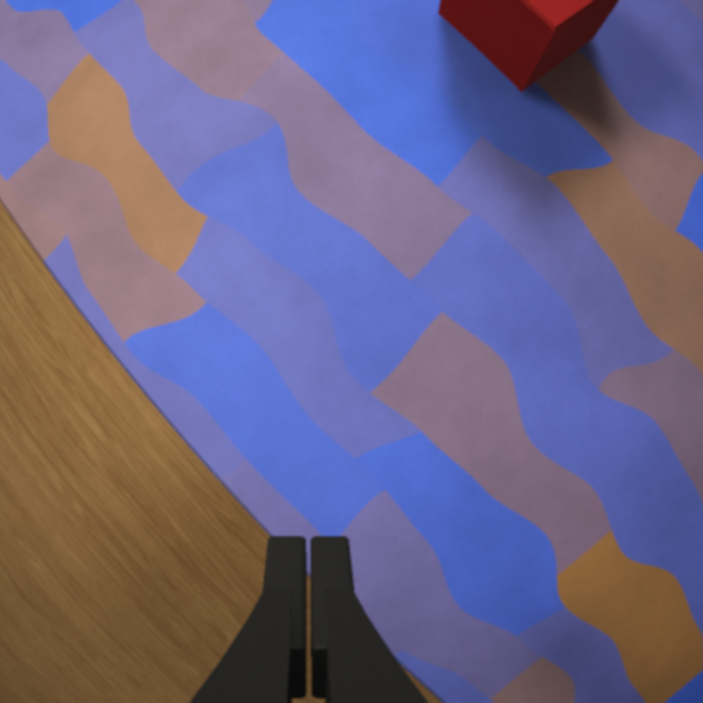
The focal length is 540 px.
Tell me the horizontal and vertical moves to align the end effector with the spot at [176, 208]. A rough figure will do. Tell me briefly. Jog 2 inches to the left and 3 inches up.
Say whether the arm needs to shift left or right to align with the spot at [642, 451]. Tell me briefly. From what I can see, right.
Is the spot at [295, 429] less than 2 inches from where the fingers end? True or false? false
